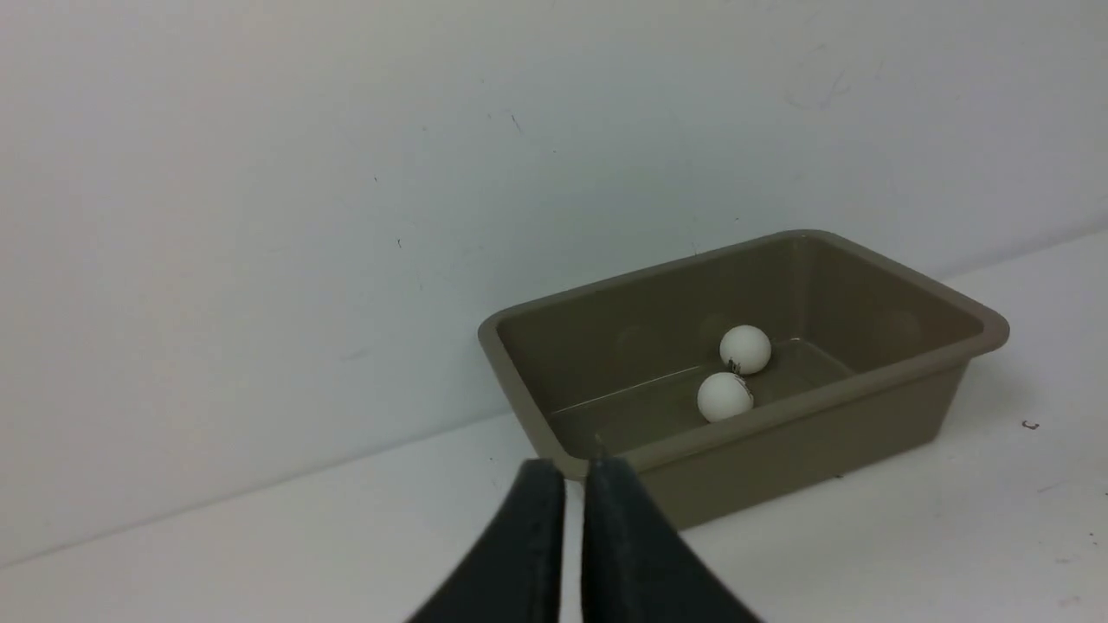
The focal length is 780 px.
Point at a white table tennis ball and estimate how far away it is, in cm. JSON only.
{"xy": [724, 399], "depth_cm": 55.6}
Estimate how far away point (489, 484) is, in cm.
55.6
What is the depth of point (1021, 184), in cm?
72.9
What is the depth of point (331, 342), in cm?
56.6
